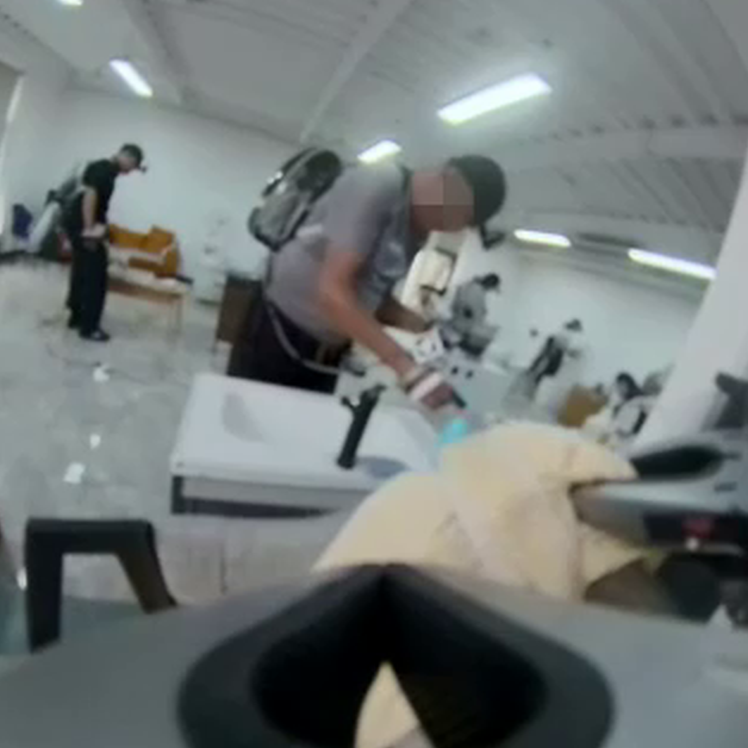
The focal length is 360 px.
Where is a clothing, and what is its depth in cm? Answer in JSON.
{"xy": [363, 215], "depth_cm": 86.2}
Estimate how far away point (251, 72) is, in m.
3.072
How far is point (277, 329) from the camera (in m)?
1.040
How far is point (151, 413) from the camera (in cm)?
193.2
